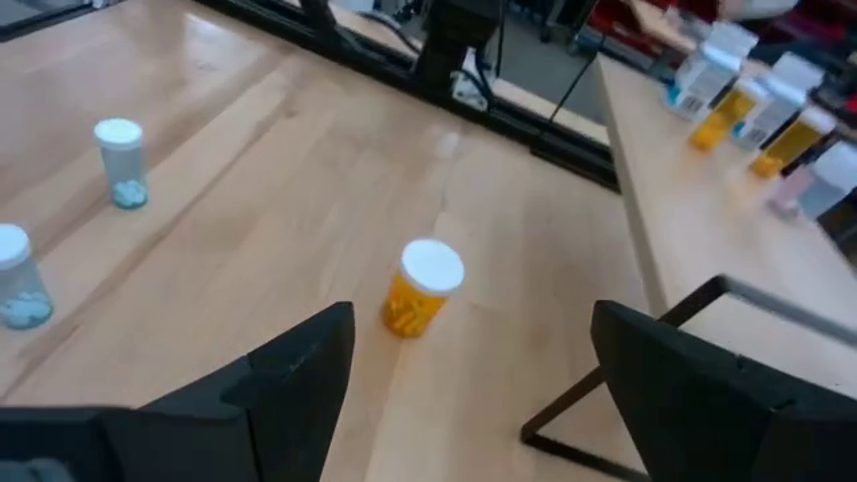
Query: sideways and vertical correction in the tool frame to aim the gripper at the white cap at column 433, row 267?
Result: 0.9 centimetres to the left and 6.1 centimetres down
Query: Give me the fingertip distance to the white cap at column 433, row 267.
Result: 18.1 centimetres
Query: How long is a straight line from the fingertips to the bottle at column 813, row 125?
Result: 42.9 centimetres
